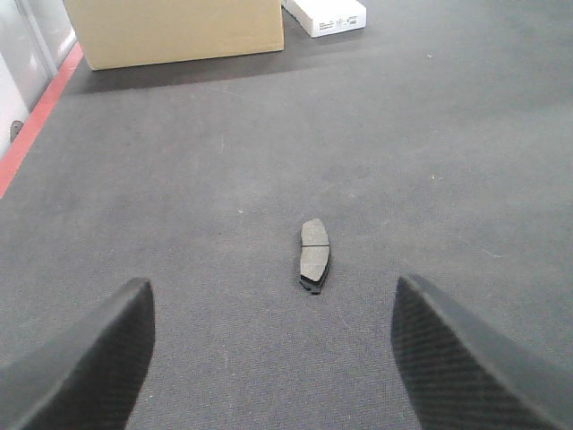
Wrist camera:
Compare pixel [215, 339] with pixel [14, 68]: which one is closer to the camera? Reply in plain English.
In the comparison between pixel [215, 339] and pixel [14, 68], the closer to the camera is pixel [215, 339].
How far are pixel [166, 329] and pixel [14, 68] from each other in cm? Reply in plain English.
Pixel [166, 329] and pixel [14, 68] are 71.7 centimeters apart.
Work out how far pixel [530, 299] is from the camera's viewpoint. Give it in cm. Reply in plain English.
Pixel [530, 299] sits 46.1 centimeters from the camera.
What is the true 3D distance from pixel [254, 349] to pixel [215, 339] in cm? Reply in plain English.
Taking depth into account, pixel [254, 349] and pixel [215, 339] are 4.3 centimeters apart.
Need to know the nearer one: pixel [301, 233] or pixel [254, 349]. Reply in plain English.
In the depth comparison of pixel [301, 233] and pixel [254, 349], the closer one is pixel [254, 349].
